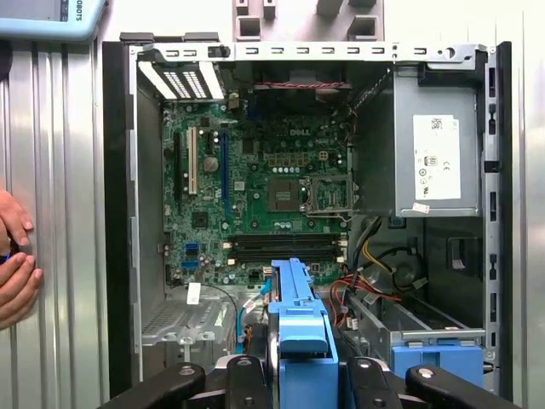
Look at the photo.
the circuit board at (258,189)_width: 24.4 cm
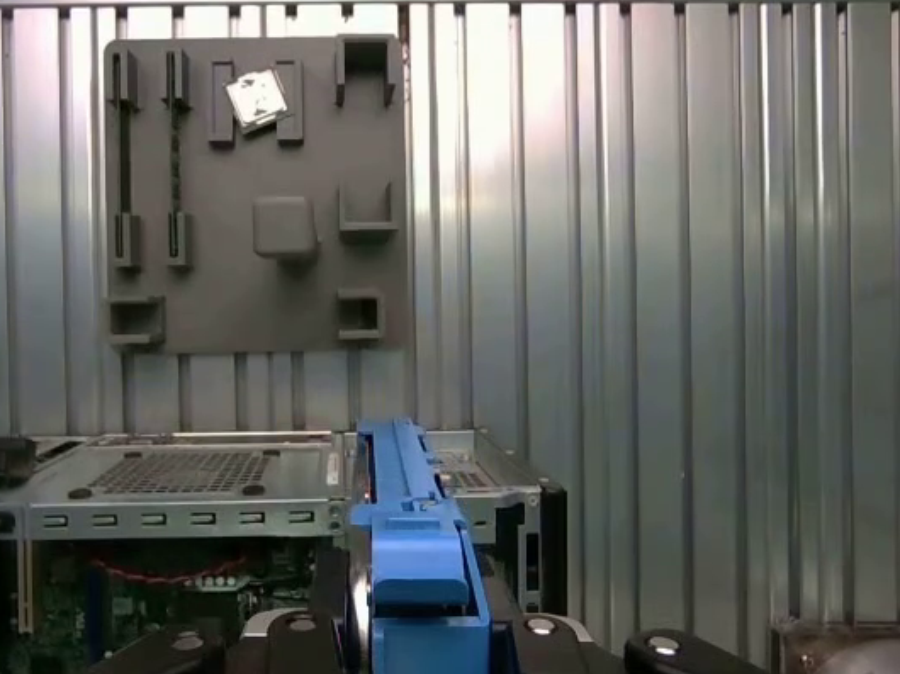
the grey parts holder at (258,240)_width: 20.3 cm
